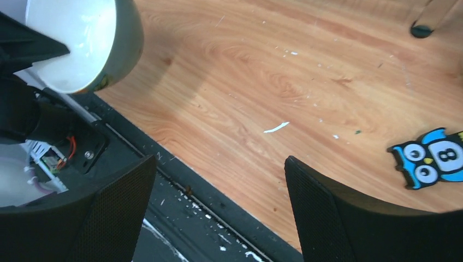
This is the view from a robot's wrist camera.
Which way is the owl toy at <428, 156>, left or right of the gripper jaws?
right
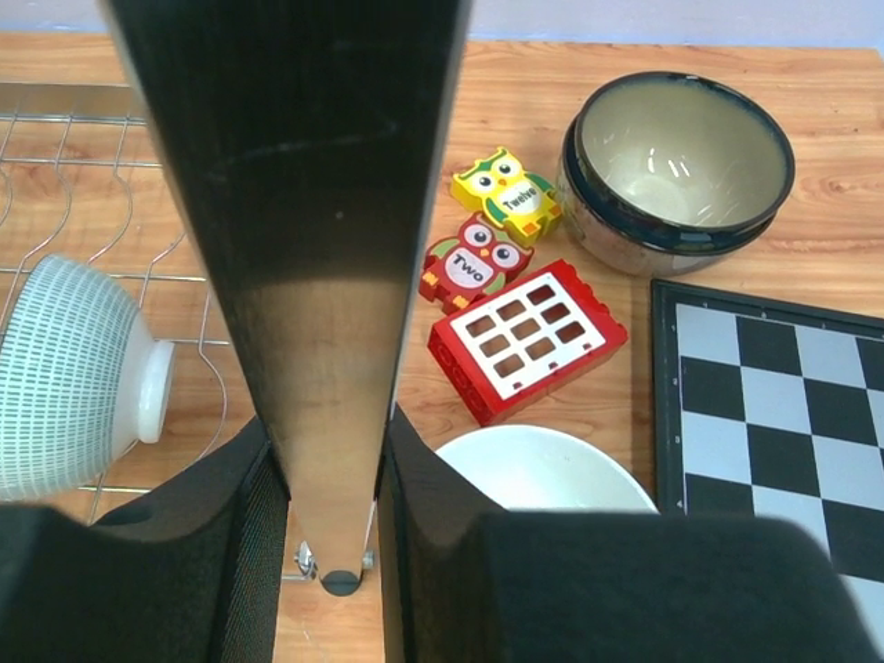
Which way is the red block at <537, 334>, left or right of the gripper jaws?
right
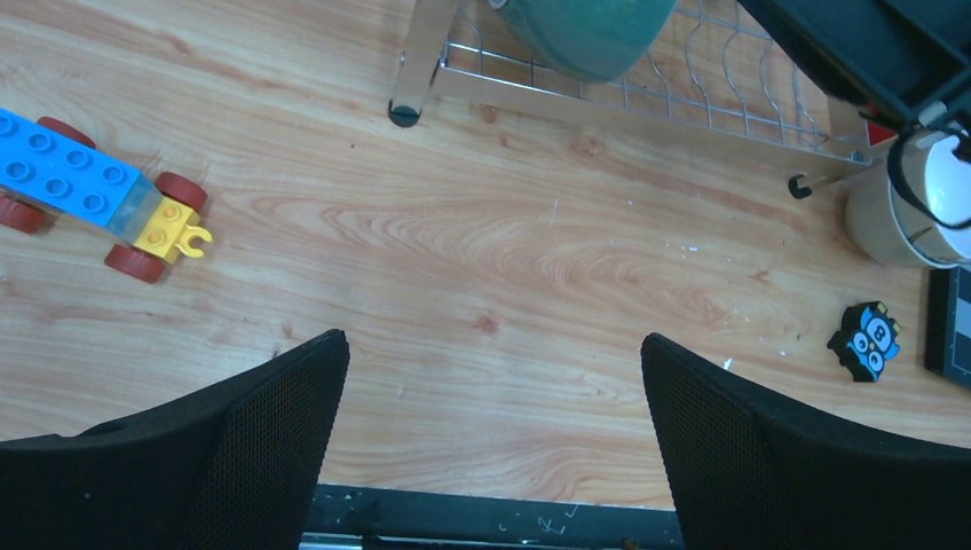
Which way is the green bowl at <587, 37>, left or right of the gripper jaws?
right
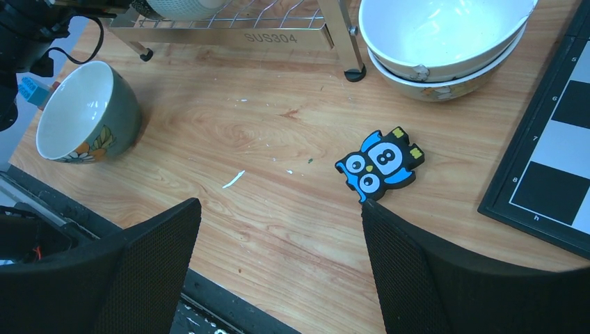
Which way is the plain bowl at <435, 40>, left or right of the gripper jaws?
right
